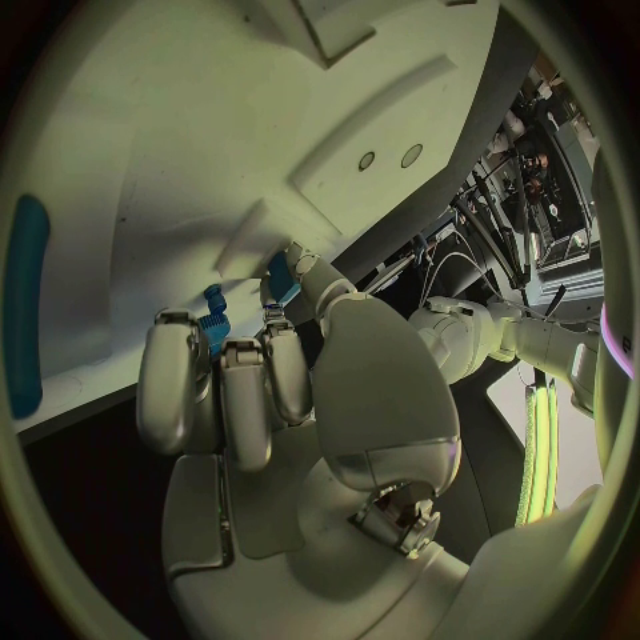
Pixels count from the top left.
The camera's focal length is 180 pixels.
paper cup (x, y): Paper cup not found
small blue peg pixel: (214, 310)
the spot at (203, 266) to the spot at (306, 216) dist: 0.073 m
